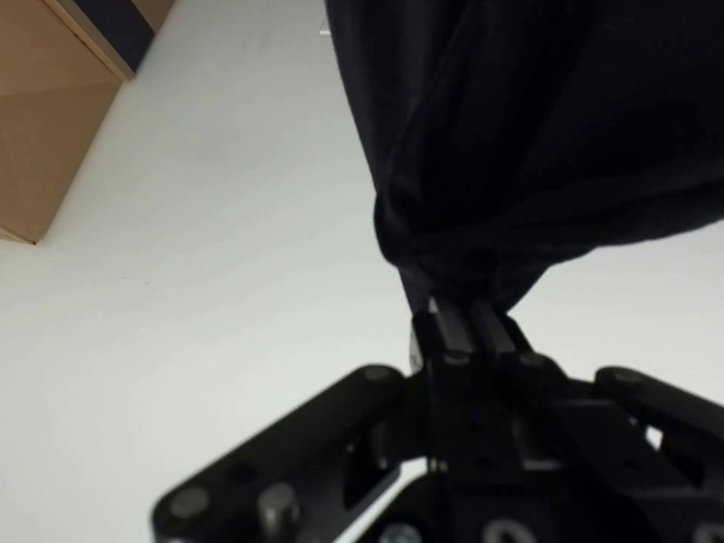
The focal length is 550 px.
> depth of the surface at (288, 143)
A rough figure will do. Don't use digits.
one hundred thirty-nine centimetres
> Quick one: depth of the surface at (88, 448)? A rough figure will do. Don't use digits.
one hundred twenty-one centimetres
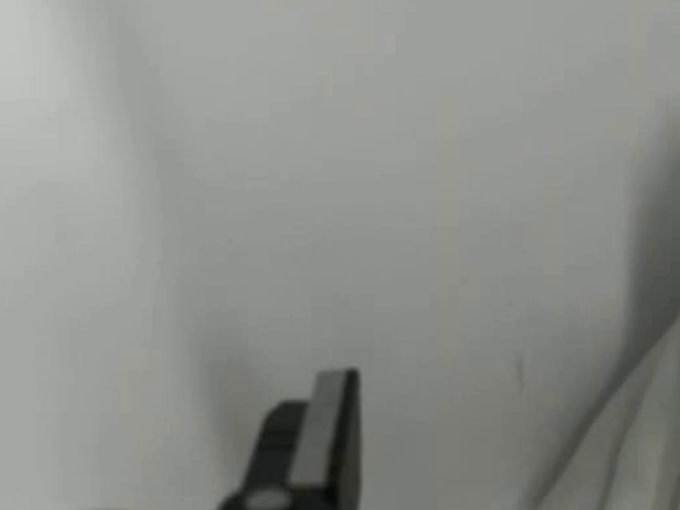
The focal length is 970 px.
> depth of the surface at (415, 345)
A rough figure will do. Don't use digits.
twenty-one centimetres
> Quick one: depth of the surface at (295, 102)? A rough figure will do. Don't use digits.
nineteen centimetres
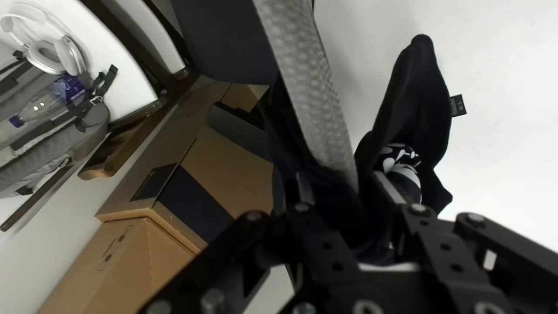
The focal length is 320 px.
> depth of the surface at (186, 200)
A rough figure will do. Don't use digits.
one hundred four centimetres
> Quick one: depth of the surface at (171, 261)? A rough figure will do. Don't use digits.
one hundred one centimetres
